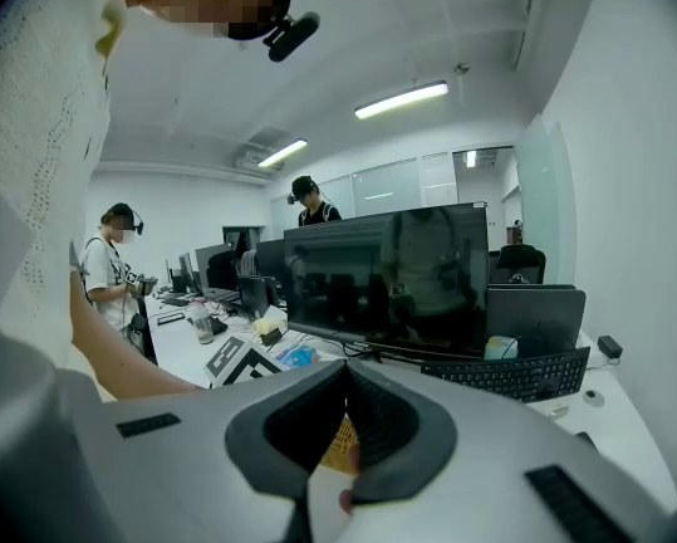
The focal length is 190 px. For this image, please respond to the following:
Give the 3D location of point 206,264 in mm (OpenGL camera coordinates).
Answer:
(-898, 42, -1159)

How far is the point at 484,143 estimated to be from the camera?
72.67 inches

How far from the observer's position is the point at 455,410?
5.1 cm

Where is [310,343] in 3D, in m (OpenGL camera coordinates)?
(-0.116, -0.300, -0.761)

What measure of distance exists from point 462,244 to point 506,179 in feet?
9.444

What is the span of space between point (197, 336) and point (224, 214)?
376.4cm

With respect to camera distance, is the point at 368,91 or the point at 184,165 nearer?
the point at 368,91

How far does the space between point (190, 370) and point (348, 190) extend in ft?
10.582

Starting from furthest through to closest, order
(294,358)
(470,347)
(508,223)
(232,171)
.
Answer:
(232,171) > (508,223) > (294,358) > (470,347)

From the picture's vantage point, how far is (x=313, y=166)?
3452 mm

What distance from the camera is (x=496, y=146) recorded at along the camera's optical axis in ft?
5.798

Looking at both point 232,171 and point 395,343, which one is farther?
point 232,171

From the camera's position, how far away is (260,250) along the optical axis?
1.367 m

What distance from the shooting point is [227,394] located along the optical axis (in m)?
0.066

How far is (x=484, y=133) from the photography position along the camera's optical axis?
180.3 cm

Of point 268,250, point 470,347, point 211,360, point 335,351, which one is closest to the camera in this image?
point 211,360

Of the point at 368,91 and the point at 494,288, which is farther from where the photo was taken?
the point at 368,91

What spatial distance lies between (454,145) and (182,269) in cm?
449.7

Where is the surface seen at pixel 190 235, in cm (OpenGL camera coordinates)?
(-292.7, 68.1, -320.4)

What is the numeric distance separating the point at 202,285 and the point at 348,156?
2987 millimetres

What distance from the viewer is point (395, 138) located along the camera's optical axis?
2.510 metres

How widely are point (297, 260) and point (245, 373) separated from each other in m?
0.476

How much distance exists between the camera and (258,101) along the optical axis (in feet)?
7.258
